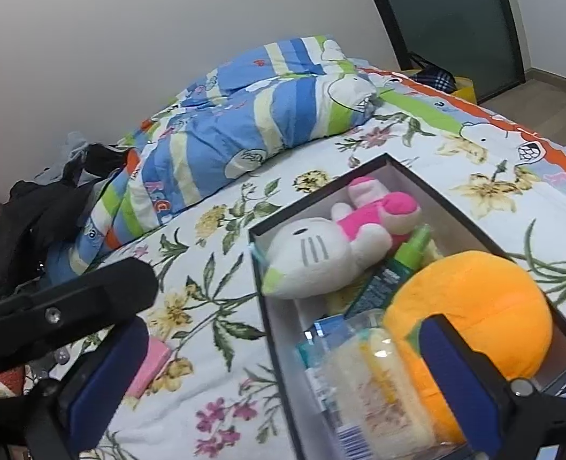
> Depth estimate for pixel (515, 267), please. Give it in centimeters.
18.5 cm.
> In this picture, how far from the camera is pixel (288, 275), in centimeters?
30.0 cm.
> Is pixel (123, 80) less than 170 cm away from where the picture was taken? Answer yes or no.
Yes.
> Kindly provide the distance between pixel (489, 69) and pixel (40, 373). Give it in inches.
89.8 in.
